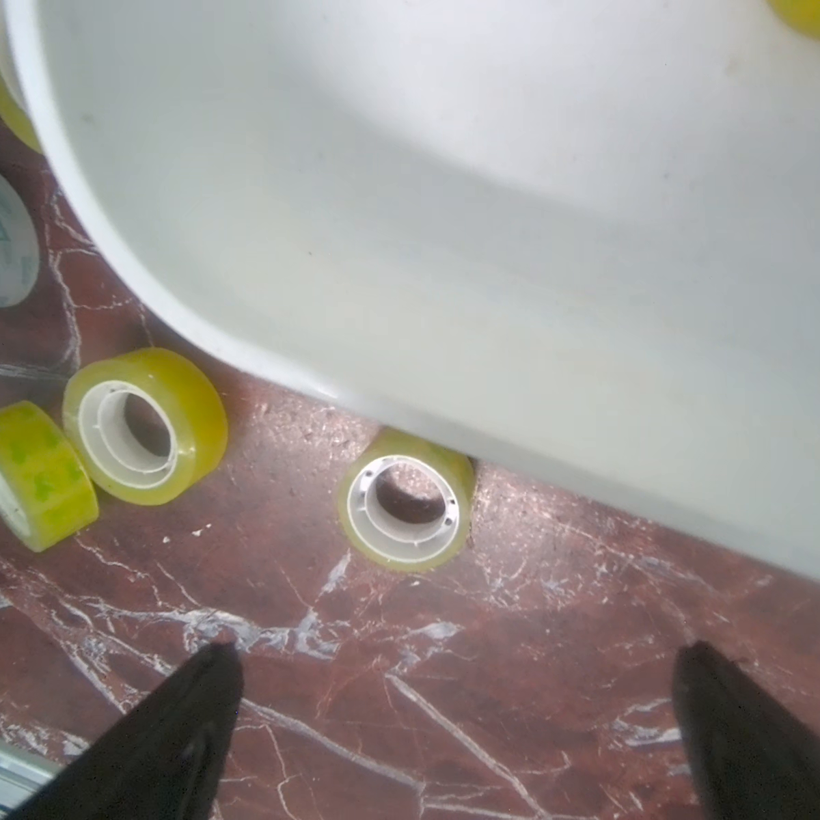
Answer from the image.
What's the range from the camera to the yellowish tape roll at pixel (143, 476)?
159 millimeters
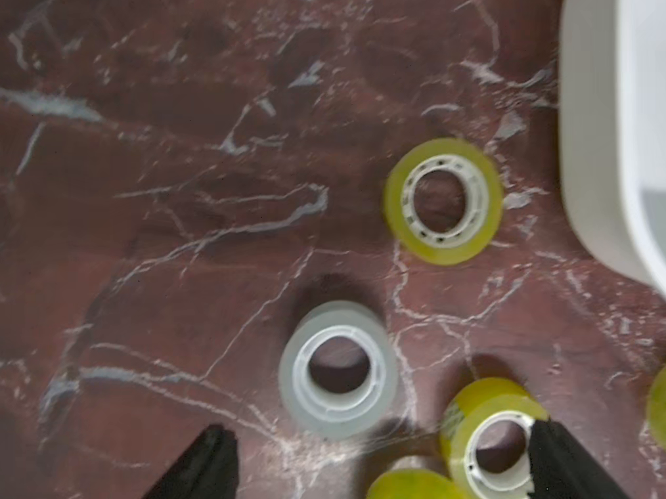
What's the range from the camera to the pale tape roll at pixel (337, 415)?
175 millimeters
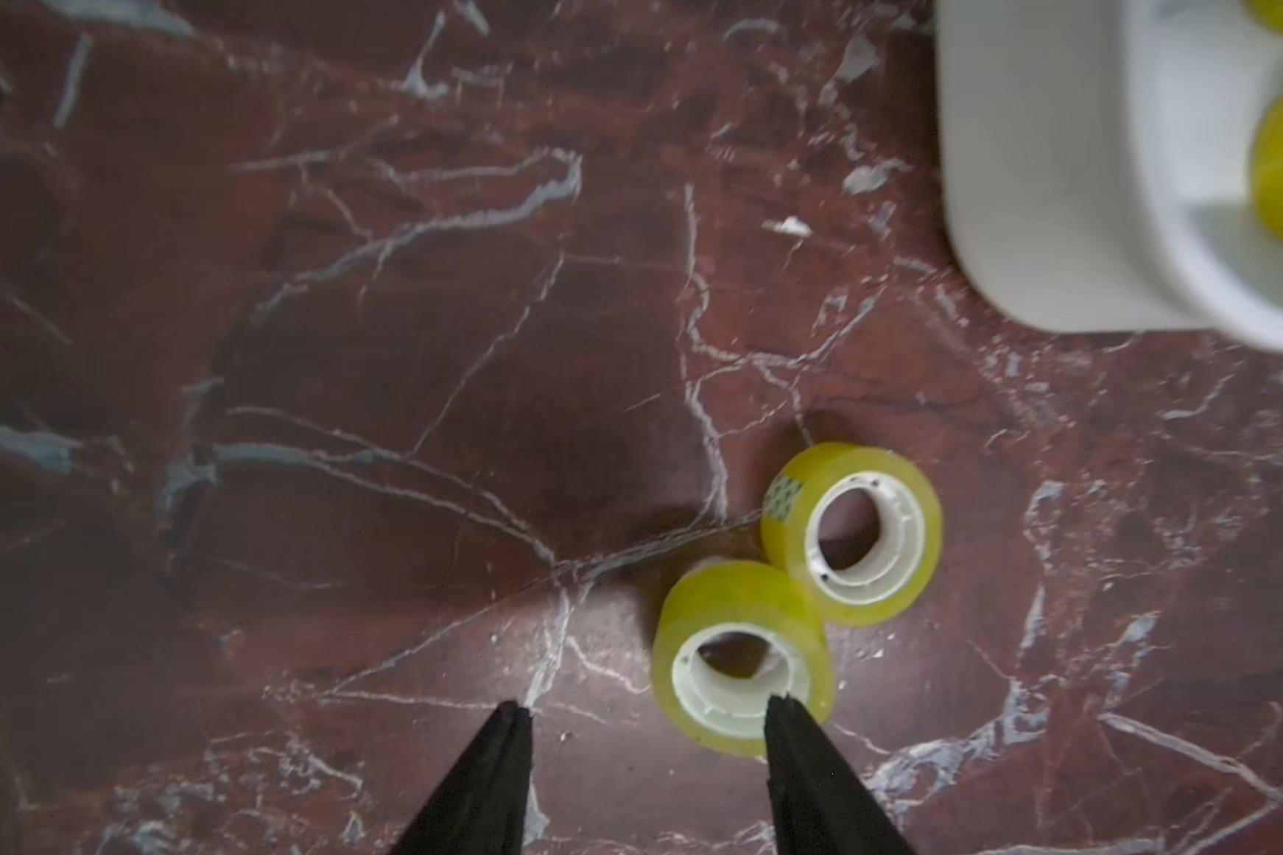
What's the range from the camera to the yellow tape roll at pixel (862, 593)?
143 millimeters
